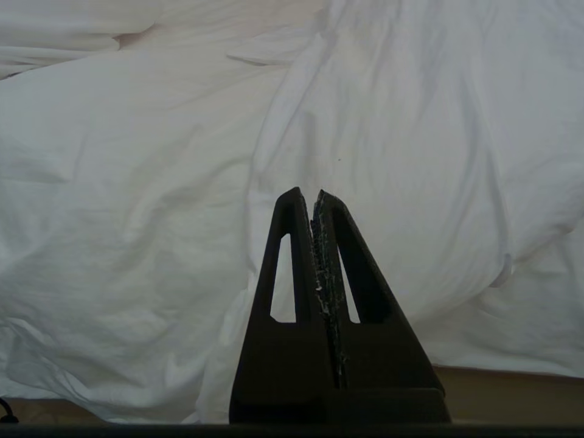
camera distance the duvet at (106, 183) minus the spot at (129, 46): -9.4 inches.
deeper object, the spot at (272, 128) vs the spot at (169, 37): The spot at (169, 37).
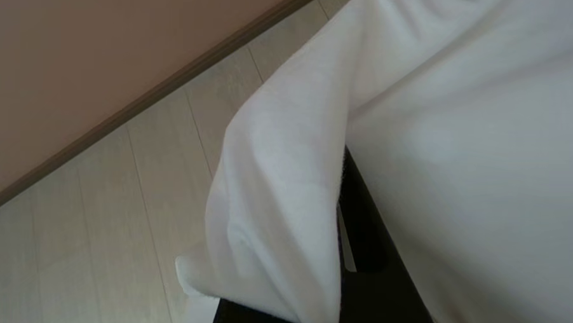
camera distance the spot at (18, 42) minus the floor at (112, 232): -11.2 inches.
